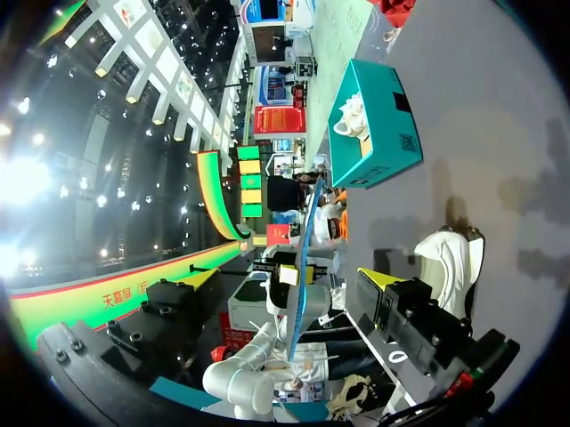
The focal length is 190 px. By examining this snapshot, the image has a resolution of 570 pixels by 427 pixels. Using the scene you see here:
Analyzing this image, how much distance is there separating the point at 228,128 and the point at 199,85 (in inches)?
104.46

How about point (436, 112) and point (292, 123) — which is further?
point (292, 123)

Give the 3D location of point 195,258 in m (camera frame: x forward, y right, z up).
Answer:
(6.750, -3.780, -2.174)

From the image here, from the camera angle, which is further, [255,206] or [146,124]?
[255,206]

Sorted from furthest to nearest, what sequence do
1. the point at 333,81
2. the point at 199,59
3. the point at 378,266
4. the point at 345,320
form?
the point at 199,59 → the point at 333,81 → the point at 345,320 → the point at 378,266

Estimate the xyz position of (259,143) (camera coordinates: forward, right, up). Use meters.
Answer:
(8.201, -1.338, 2.776)

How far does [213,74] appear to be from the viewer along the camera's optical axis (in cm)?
701.3

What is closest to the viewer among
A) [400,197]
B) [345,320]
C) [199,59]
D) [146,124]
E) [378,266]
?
[400,197]

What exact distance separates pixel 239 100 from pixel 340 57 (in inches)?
275.69

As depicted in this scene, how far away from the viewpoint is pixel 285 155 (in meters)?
7.768

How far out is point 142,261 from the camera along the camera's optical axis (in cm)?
468.9

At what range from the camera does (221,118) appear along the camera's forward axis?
7832mm

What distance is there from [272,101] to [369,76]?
8.028 metres

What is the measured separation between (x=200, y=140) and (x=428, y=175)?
28.336 feet

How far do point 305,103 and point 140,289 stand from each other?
901.0 cm

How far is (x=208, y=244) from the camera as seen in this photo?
26.707 feet

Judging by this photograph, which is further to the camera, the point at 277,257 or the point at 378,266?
the point at 378,266

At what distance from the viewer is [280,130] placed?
24.077ft

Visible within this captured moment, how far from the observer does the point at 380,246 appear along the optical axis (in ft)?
1.892

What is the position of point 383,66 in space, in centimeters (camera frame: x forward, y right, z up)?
(37.7, 26.7, 39.3)

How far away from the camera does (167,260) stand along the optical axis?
5.588 m

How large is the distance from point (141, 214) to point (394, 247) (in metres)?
6.717

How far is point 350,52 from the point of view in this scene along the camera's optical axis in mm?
2277
